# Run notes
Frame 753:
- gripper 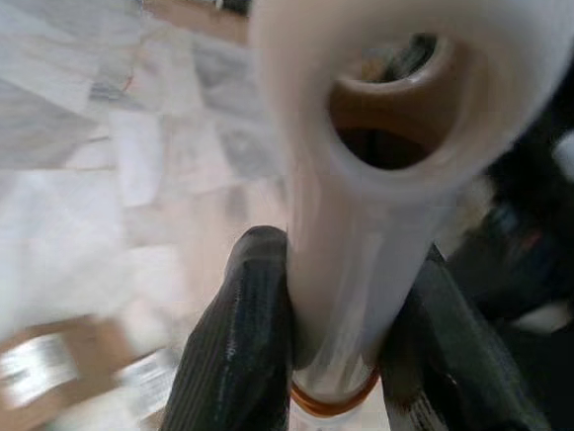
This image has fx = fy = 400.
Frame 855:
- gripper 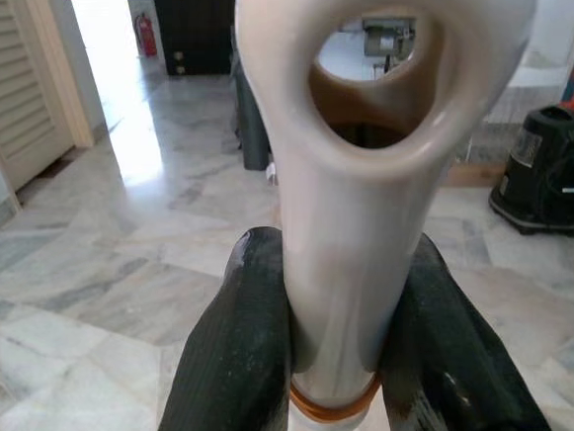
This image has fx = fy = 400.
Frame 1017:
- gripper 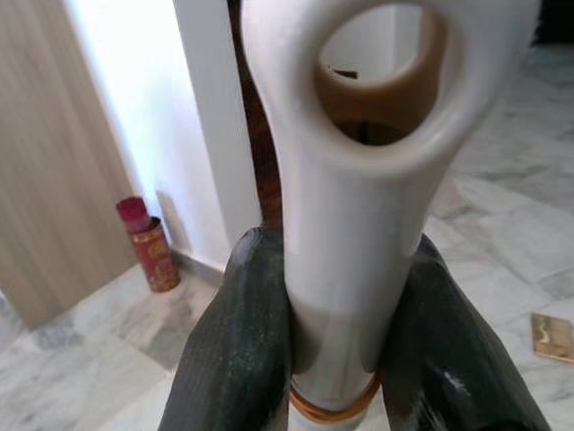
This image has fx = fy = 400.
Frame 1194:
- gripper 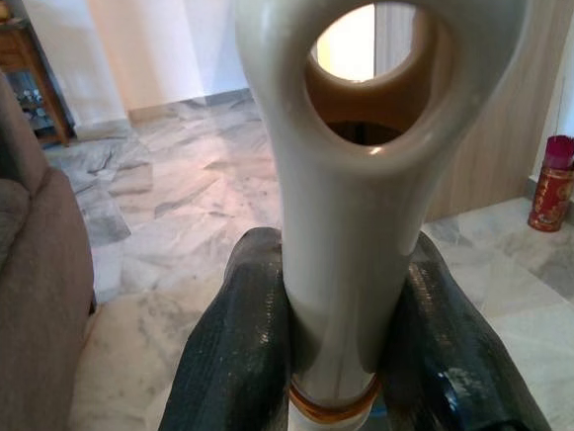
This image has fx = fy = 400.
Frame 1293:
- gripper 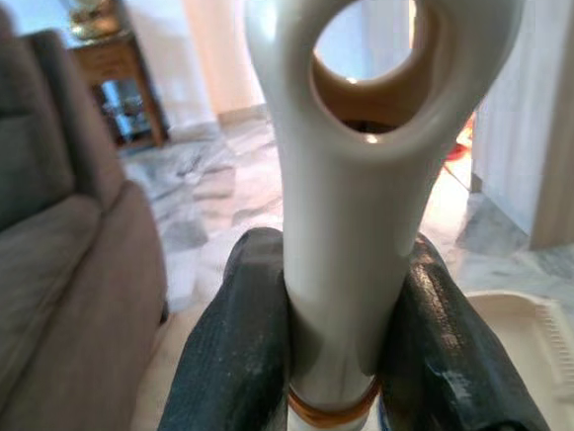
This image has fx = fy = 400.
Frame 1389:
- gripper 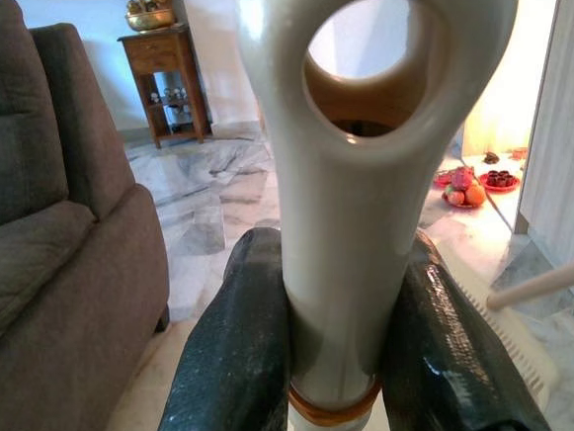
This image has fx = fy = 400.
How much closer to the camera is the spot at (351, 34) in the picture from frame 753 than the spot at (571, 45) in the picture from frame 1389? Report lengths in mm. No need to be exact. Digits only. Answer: 902
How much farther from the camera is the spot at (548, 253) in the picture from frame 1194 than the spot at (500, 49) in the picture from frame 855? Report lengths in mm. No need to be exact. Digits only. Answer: 1133
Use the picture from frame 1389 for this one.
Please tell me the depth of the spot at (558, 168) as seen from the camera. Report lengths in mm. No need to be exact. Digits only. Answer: 1037
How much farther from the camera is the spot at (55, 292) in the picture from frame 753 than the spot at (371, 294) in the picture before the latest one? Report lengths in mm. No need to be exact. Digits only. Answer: 729
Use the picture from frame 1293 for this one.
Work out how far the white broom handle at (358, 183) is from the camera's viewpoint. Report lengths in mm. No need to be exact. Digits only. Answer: 58
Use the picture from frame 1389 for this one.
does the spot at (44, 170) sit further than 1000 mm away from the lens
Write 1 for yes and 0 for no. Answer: 0
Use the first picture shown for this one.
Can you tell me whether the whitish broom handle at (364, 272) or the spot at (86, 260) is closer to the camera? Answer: whitish broom handle at (364, 272)
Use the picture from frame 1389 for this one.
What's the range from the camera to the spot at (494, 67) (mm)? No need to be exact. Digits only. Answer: 64
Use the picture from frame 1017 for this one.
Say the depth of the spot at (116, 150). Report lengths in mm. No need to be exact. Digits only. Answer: 1238
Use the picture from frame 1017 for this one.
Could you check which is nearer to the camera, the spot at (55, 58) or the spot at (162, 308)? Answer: spot at (55, 58)
